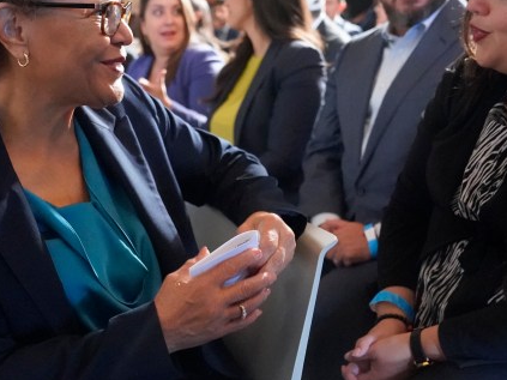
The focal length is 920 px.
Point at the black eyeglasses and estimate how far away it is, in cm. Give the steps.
Location: (101, 8)
Edges: (31, 2), (127, 18)
Size in the image = √((127 - 31)² + (18 - 2)²) = 97 px
Physical size ≈ 13.0 cm
Distance = focal length · physical size / size in the image = 920 · 13.0 / 97 = 123.3 cm
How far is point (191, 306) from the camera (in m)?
1.10
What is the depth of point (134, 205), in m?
1.28
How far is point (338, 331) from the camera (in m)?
1.57
